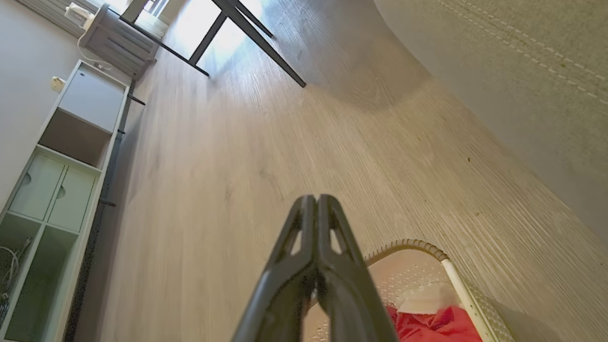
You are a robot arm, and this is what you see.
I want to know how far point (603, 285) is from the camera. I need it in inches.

Somewhere near 15.5 in.

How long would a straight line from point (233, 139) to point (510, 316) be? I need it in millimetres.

I'd say 1034 mm.

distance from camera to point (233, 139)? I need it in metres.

1.310 m from the camera.

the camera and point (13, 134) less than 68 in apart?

no

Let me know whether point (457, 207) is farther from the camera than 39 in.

no

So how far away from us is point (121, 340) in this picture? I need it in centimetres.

Close to 133.2 cm.

